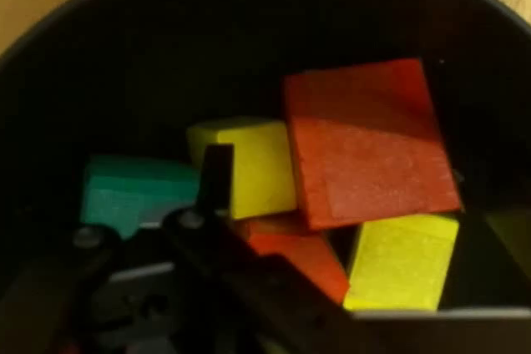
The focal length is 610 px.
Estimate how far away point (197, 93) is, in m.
0.188
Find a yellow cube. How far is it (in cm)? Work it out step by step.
Location: (256, 135)
Edge pixels: (234, 118), (250, 216)
Apparent size = √((250 − 234)² + (216 − 118)²) = 99 px
Actual size ≈ 2.9 cm
Distance = focal length × actual size / apparent size = 610 × 2.9 / 99 = 17.9 cm
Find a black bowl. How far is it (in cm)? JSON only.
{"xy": [168, 49], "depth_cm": 17.5}
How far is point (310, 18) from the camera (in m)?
0.168
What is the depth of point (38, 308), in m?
0.093
